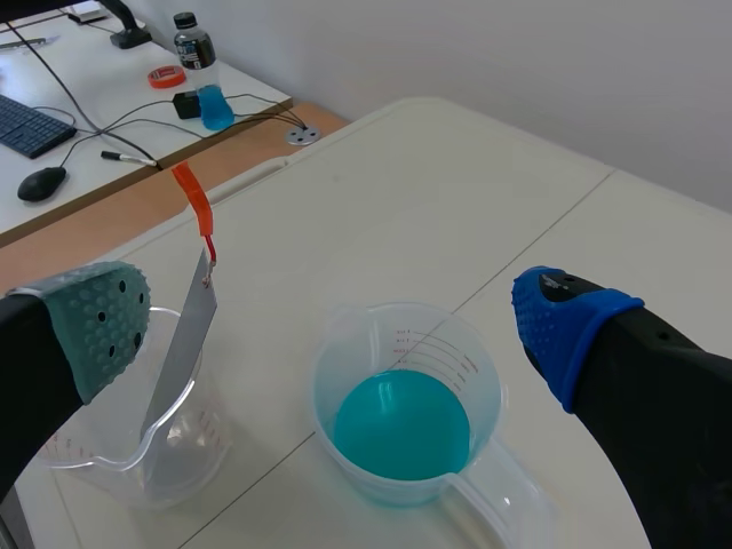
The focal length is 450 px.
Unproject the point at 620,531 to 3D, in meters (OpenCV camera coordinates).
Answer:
(0.136, 0.142, 0.242)

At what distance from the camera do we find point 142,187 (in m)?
0.84

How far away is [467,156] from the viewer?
475 millimetres

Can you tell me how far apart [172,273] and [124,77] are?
3.365 feet

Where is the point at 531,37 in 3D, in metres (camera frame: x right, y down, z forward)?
(0.207, -0.308, 0.581)

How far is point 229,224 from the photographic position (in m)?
0.42

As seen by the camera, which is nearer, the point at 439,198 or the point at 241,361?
the point at 241,361

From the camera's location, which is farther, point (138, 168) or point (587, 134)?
point (138, 168)

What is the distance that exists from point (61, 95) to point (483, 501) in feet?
4.29

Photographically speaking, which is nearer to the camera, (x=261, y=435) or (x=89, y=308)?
(x=89, y=308)

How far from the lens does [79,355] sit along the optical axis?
0.289ft

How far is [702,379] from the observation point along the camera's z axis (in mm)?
63

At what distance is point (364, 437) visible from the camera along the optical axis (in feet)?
0.85

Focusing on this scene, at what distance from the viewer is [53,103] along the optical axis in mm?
1061

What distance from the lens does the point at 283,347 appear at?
33.4 cm

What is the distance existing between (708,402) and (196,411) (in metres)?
0.29

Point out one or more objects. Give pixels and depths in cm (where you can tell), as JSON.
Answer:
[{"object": "metal plate", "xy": [183, 349], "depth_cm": 21.5}, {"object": "clear beaker", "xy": [172, 469]}]

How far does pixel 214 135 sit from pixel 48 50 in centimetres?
80.6
